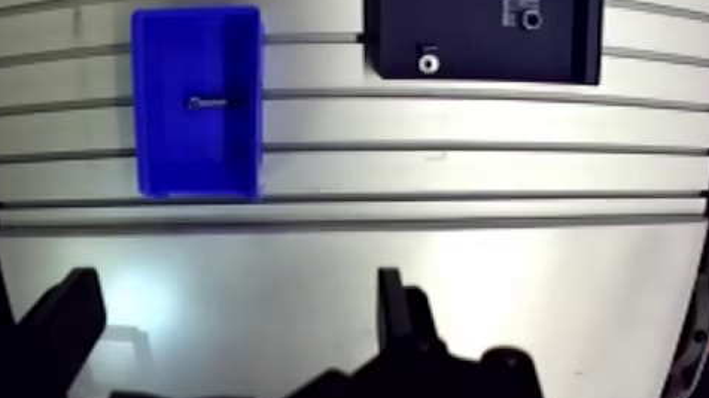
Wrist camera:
What's the range from the camera to the spot at pixel 124,187? Tell me briefly.

About 52.5 cm.

How far is the spot at pixel 647,228 from where the picture was taken? Tell me briefly.

56.9 cm from the camera.

i need the depth for the spot at pixel 632,176
Tell me briefly.

55.9 cm or so.

Please tell me the depth of the spot at pixel 91,227 as seen from the camera. Tell me briefly.

Roughly 53.6 cm from the viewpoint.

How far away from the viewer does the spot at pixel 172,66 sit? Tell me briefly.

Close to 48.8 cm.

In this picture, how far from the camera is the spot at pixel 352,60? Tell me briefly.

Its depth is about 50.4 cm.

need distance the spot at pixel 352,60 to the spot at pixel 632,176
Tell me briefly.

I'd say 31.9 cm.

what depth is the spot at pixel 522,6 at
Tell me briefly.

Depth: 48.9 cm.

